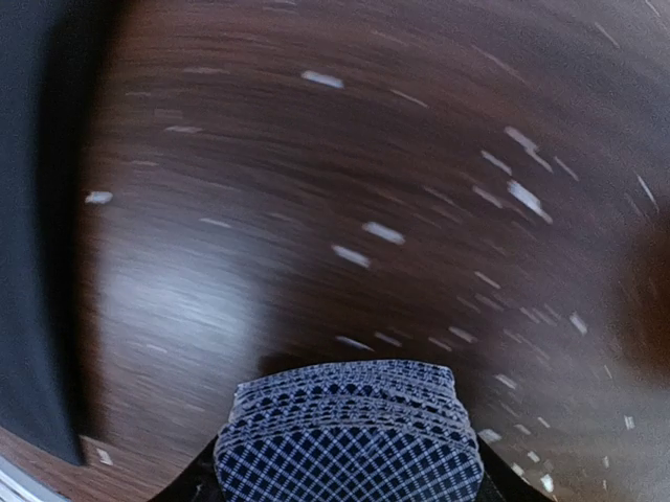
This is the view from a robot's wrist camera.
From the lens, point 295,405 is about 7.3 cm away.
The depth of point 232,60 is 8.0 cm.
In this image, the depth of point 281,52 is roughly 8.0 cm.
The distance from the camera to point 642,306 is 8.9 cm.
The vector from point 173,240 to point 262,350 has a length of 3.8 cm.
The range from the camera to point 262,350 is 9.2 cm.
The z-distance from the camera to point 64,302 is 8.9 cm.
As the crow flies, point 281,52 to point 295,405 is 8.4 cm.
